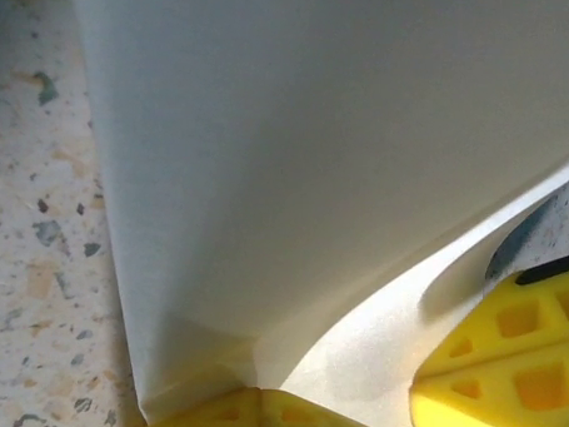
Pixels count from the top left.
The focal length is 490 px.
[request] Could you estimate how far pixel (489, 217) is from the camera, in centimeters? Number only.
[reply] 13
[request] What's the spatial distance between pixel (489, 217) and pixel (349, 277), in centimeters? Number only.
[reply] 5
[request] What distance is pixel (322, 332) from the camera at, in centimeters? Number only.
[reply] 10
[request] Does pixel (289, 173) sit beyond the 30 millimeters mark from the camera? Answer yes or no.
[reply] Yes.
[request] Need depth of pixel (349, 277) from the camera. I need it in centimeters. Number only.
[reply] 10
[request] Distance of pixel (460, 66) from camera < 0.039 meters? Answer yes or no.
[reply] No.
